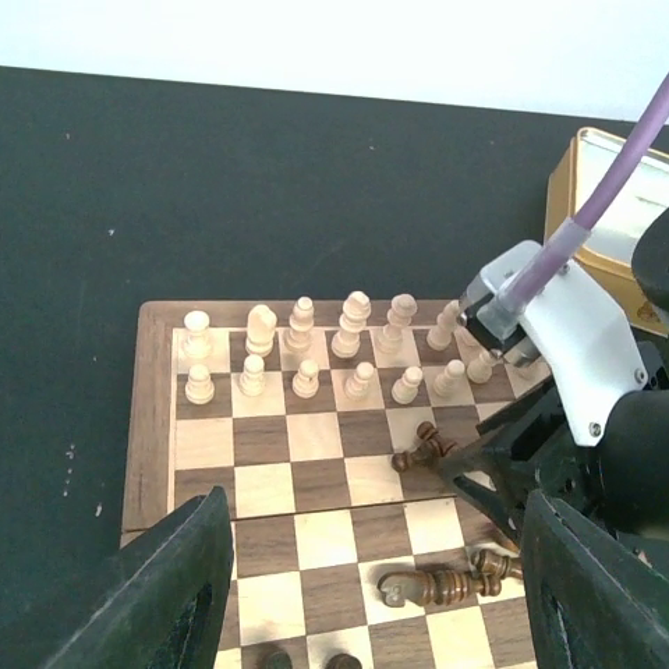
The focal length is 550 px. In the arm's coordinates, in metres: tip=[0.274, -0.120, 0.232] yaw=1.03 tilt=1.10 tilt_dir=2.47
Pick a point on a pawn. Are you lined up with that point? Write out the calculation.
Pawn: at (198, 386)
Spot straight below the gripper: (274, 658)
Error right in the picture ≈ -0.059 m
Error up in the picture ≈ 0.129 m
Picture right, in the arm's axes = (cos(yaw), sin(yaw)) = (cos(1.03), sin(1.03)) = (0.515, 0.857)
Picture up, in the arm's axes = (-sin(yaw), cos(yaw)) = (-0.857, 0.515)
Move = error right × picture right + error up × picture up = -0.059 × (0.515, 0.857) + 0.129 × (-0.857, 0.515) = (-0.141, 0.016) m
New position = tip + move = (0.274, -0.120) + (-0.141, 0.016) = (0.133, -0.104) m
Distance to move = √((-0.141)² + 0.016²) = 0.142 m
Lined up (within 0.02 m)? 0.142 ≥ 0.02, so no
